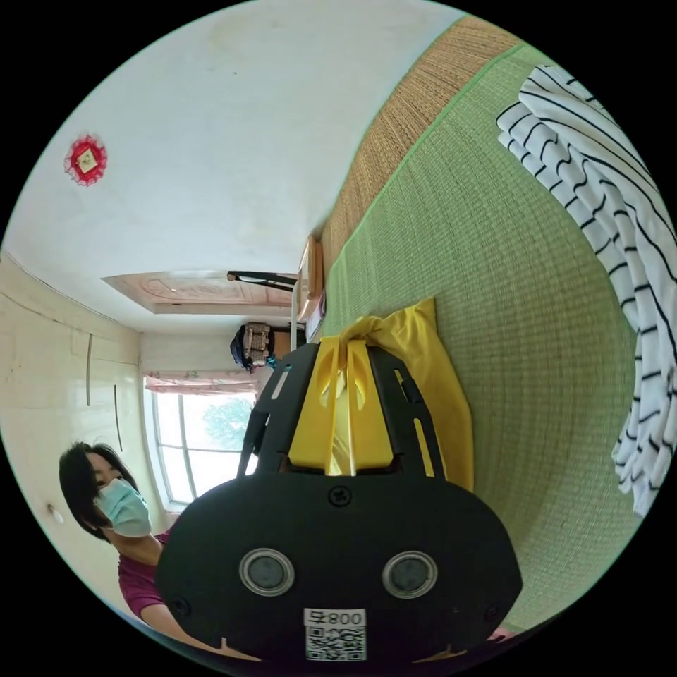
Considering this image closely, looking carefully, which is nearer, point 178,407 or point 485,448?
point 485,448

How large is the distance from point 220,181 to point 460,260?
808mm

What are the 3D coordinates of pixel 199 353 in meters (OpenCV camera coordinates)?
(-2.191, 0.159, 2.612)

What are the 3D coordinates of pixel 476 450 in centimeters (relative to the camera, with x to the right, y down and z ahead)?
(15.0, 11.9, 17.0)

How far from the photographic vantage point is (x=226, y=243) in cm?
87.1

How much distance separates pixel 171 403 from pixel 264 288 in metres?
2.820

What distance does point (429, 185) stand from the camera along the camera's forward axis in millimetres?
235

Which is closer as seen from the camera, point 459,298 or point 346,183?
point 459,298

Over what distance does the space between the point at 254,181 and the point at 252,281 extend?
2.822 ft

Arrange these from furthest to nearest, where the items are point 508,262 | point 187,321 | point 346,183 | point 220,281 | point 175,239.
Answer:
point 187,321 → point 220,281 → point 175,239 → point 346,183 → point 508,262

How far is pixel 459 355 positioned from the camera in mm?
214

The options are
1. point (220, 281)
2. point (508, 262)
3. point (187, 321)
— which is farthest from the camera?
point (187, 321)

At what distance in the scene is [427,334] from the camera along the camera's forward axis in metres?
0.247

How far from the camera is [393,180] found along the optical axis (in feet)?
1.039

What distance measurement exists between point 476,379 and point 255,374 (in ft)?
10.096

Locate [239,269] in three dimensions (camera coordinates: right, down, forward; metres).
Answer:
(-0.673, -0.484, 1.155)

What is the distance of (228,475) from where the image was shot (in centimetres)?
262.8

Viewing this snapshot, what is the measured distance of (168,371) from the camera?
2426 millimetres

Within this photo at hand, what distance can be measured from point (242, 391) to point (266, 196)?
9.129 feet

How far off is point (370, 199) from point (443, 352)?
1.366 ft

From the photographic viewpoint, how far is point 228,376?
269.6 cm

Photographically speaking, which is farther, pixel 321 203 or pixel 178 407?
pixel 178 407

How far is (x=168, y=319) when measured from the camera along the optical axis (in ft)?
6.315
